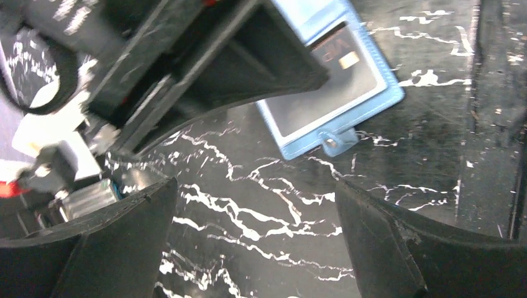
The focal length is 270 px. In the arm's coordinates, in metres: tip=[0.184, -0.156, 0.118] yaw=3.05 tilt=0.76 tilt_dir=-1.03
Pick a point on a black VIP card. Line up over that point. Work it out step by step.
Black VIP card: pixel (355, 82)
Where the gripper would land: (306, 147)
Offset right in the picture ≈ 0.033 m
Offset up in the picture ≈ 0.053 m
Picture right, in the arm's axes = (cos(yaw), sin(yaw)) = (cos(3.05), sin(3.05)) = (-0.996, 0.091)
Picture up, in the arm's axes = (-sin(yaw), cos(yaw)) = (-0.091, -0.996)
Move = offset right * picture right + offset up * picture up = 0.033 * (-0.996, 0.091) + 0.053 * (-0.091, -0.996) = (-0.038, -0.050) m
New position = tip + move = (0.184, -0.156) + (-0.038, -0.050) = (0.146, -0.206) m
Length of the move = sqrt((-0.038)^2 + (-0.050)^2) = 0.063 m
Lined up before the move (within 0.02 m)? 0.063 >= 0.02, so no
